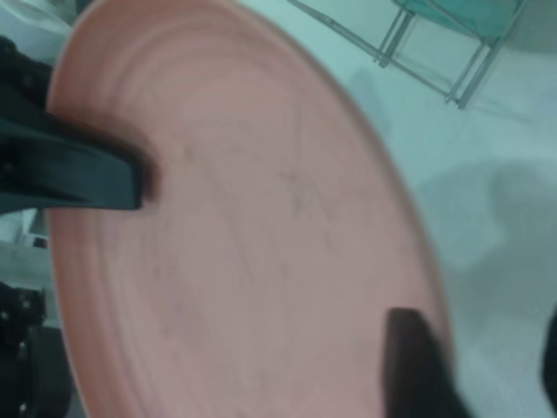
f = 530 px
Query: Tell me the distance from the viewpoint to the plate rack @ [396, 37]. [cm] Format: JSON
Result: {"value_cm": 37.8}
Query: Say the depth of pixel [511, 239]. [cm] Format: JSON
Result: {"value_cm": 27.3}
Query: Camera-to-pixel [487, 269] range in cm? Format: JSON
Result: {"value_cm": 28.0}
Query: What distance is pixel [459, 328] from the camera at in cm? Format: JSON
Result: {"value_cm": 28.5}
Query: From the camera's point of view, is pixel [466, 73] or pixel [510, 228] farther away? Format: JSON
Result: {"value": "pixel [466, 73]"}
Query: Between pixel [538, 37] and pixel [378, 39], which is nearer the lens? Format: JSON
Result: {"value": "pixel [538, 37]"}
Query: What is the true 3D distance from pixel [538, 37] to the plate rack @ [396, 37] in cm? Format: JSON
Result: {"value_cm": 11.1}
